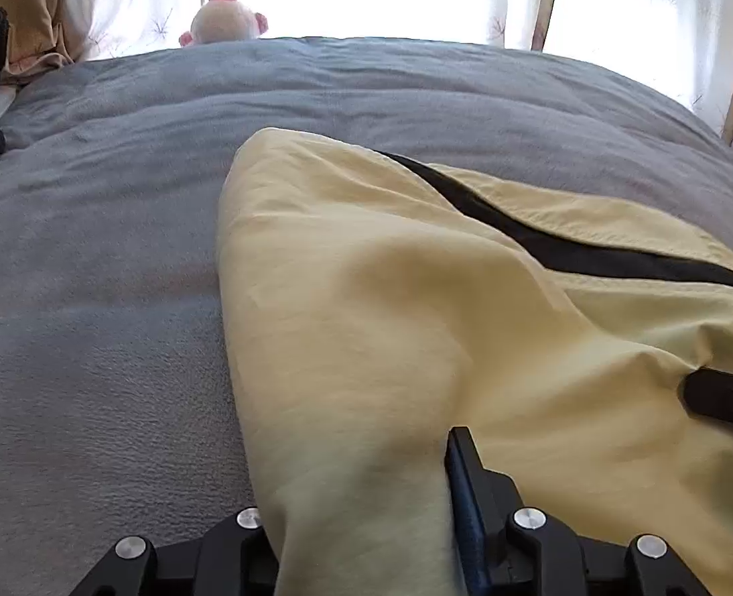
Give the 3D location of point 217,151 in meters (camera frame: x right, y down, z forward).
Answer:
(-0.122, -0.122, 0.309)

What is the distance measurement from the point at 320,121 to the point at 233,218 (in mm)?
259

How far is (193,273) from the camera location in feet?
0.724

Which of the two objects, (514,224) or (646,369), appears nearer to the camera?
(646,369)

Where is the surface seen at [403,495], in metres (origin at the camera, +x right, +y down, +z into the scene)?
(0.008, 0.045, 0.087)

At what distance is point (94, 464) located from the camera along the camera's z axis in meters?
0.142

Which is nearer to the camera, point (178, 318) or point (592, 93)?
point (178, 318)

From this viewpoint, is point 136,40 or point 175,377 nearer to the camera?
point 175,377

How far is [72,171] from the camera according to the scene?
0.961 ft

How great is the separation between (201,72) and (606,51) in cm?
94.0

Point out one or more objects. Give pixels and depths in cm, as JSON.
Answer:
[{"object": "pale yellow garment", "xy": [420, 285], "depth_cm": 13.5}, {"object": "small plush toy", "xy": [226, 20], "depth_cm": 68.8}, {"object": "grey bed cover", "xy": [51, 352], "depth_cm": 17.5}]

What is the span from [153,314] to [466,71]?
56.7 cm

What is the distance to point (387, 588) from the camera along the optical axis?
2.81 inches

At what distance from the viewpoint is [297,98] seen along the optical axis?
1.336 feet

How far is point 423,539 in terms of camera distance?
3.16 inches

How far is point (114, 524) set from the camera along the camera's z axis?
0.126 m

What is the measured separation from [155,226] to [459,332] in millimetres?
211

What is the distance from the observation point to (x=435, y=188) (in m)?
0.224
